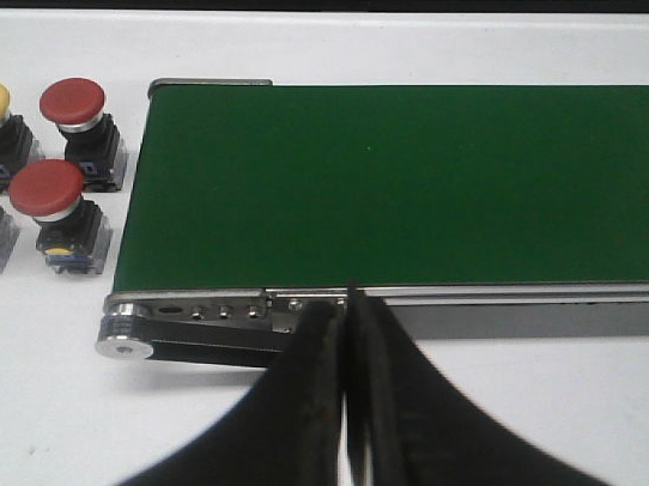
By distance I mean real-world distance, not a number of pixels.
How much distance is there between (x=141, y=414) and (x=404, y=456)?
31.2 cm

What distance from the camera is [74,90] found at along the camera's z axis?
1.230 ft

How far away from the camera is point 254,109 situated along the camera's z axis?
377mm

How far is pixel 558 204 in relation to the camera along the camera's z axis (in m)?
0.342

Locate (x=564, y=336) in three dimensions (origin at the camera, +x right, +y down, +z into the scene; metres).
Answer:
(0.151, 0.059, 0.374)

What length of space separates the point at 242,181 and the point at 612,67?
0.361 m

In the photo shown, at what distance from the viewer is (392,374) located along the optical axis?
83 mm

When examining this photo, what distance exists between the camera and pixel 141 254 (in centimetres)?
31.9

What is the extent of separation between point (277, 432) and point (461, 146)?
1.049 feet

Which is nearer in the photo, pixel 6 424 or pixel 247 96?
pixel 6 424

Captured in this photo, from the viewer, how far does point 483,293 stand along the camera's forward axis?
1.036ft

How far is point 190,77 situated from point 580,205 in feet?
1.041

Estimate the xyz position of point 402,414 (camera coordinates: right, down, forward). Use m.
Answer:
(0.009, 0.021, 0.072)

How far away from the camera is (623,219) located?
1.107ft

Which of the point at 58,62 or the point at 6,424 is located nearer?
the point at 6,424

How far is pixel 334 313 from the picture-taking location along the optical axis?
0.345 ft

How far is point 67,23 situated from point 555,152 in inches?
16.46

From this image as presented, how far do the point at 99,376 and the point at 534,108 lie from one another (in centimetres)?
31.7

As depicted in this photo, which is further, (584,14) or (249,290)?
(584,14)

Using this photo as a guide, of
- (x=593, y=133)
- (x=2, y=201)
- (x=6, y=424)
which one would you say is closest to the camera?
(x=6, y=424)

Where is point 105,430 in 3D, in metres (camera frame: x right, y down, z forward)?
(-0.120, 0.102, 0.339)

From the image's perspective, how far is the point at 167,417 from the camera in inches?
13.55

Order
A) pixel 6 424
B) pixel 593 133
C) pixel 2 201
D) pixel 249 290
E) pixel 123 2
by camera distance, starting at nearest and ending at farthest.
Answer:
pixel 249 290, pixel 6 424, pixel 593 133, pixel 2 201, pixel 123 2
